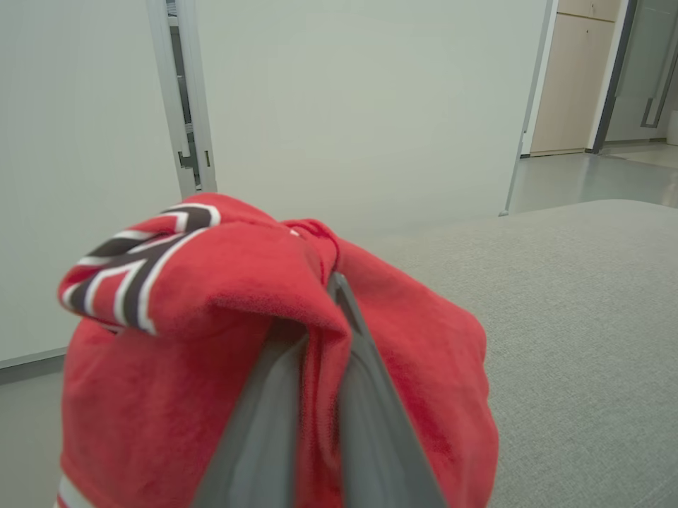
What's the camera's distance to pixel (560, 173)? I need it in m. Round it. 2.9 m
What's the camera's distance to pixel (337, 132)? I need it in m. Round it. 0.9 m
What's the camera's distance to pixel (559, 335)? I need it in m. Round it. 0.4 m
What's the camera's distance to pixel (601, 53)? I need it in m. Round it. 3.2 m
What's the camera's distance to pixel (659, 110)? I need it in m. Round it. 3.6 m
